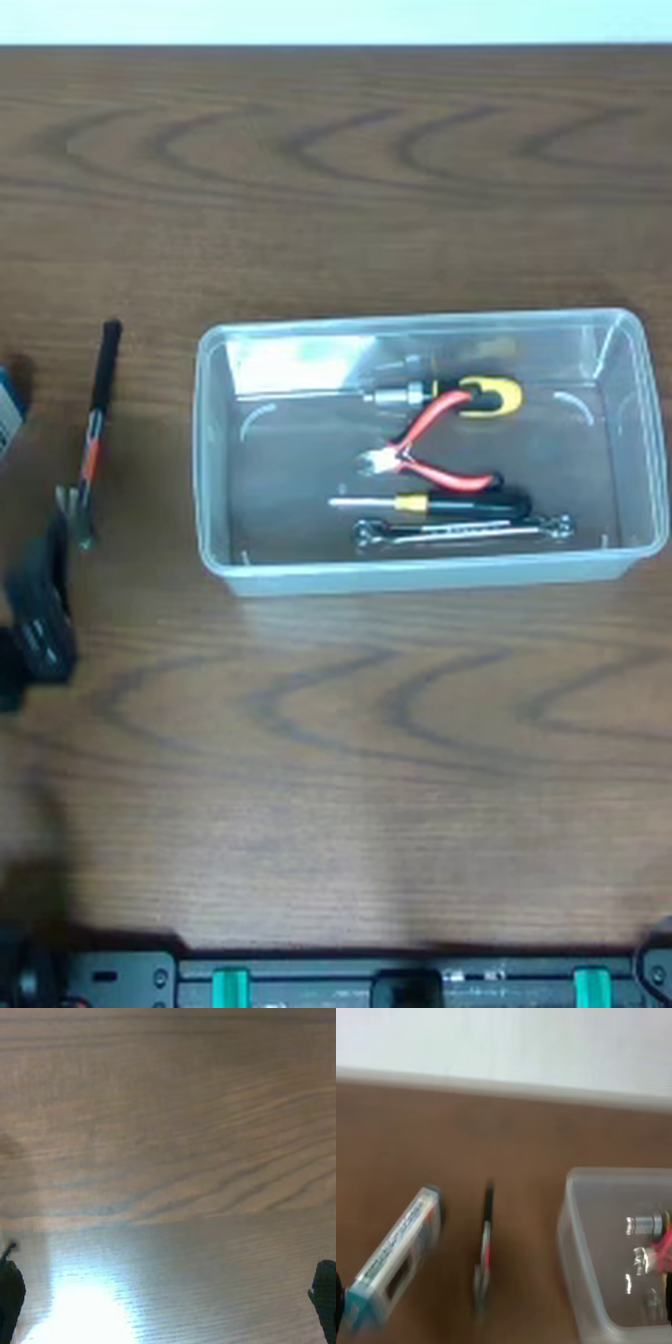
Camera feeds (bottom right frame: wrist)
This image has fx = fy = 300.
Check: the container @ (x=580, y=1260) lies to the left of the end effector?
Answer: no
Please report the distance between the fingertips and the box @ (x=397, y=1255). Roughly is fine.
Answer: 0.23 m
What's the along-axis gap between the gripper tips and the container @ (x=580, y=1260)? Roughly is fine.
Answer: 0.16 m
